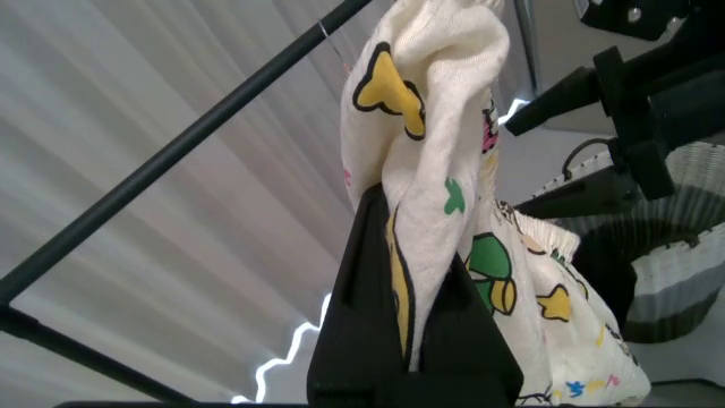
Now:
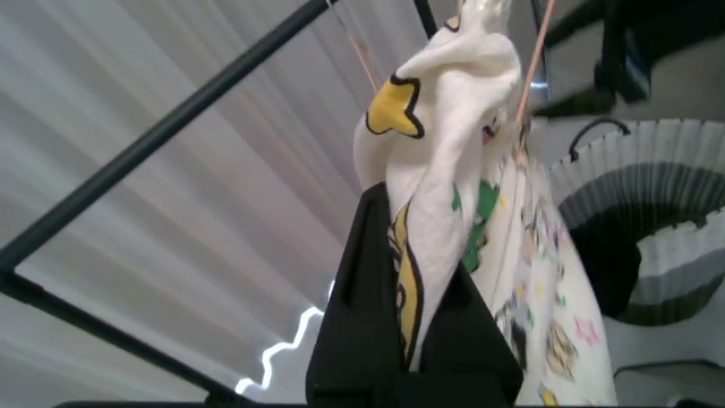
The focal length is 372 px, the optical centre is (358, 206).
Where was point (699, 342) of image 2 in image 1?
[697, 360]
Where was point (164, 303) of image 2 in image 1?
[164, 326]
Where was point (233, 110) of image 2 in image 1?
[233, 134]
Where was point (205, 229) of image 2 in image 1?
[205, 252]
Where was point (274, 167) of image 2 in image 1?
[274, 189]
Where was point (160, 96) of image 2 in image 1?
[162, 124]
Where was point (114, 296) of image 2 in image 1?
[115, 321]
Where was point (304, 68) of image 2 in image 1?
[302, 94]
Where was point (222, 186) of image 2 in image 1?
[222, 209]
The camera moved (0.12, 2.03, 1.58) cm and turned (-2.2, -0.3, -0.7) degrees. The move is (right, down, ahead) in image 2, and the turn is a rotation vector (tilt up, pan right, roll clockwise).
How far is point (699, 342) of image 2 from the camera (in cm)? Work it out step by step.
Same point in image 1: (697, 360)
Lens distortion: small
Without the rotation = (697, 360) rotated by (2.2, 0.3, 0.7) degrees = (694, 348)
Shift in y = 348 - 342 = 6 px, too small to triangulate
Depth: about 91.7 cm
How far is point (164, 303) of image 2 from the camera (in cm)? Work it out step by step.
Same point in image 1: (164, 326)
Lens distortion: small
Without the rotation = (164, 326) rotated by (2.2, 0.3, 0.7) degrees = (167, 308)
Shift in y = 308 - 303 = 5 px, too small to triangulate
Depth: about 107.4 cm
